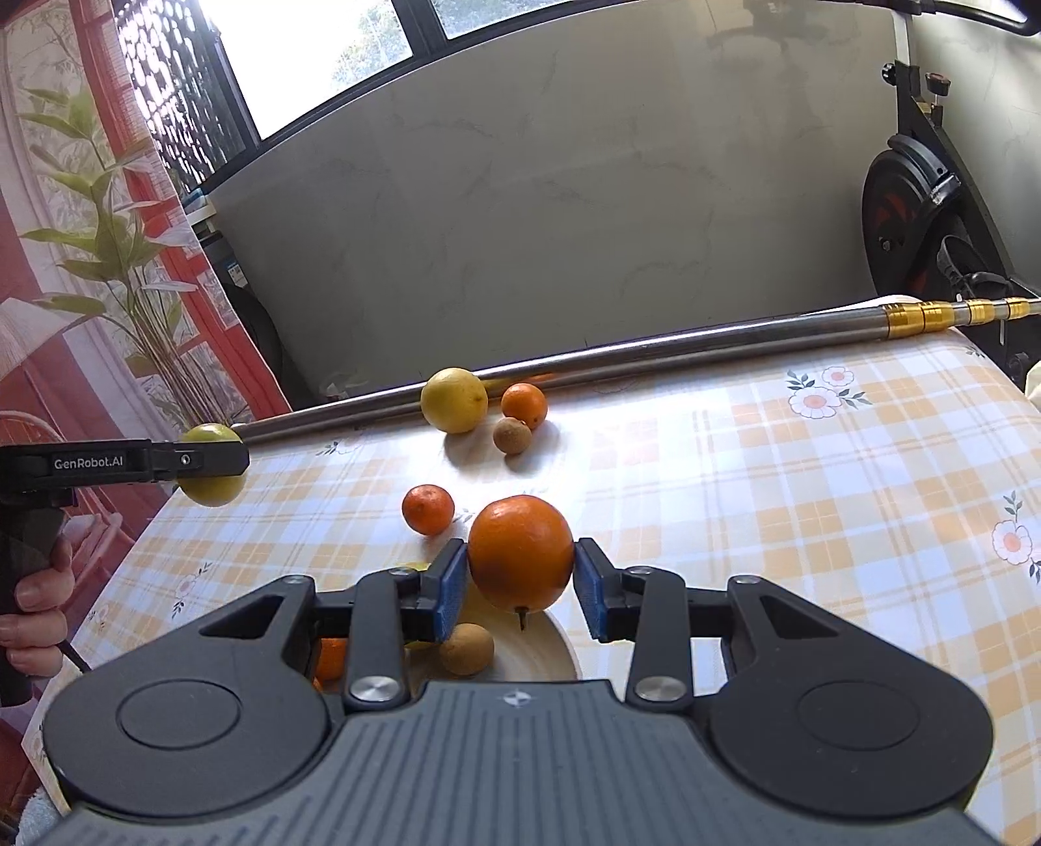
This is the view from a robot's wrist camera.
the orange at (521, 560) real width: 34 mm
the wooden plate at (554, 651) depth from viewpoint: 206 mm
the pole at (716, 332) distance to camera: 375 mm
